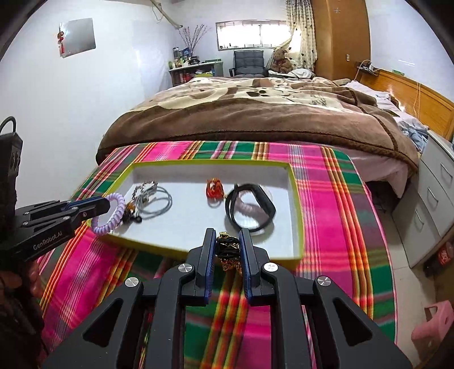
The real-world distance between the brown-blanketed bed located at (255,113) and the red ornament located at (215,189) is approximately 54.4 cm.
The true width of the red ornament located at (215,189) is 2.6 cm.
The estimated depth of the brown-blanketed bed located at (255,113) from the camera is 66.8 cm.
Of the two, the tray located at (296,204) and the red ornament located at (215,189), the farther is the red ornament.
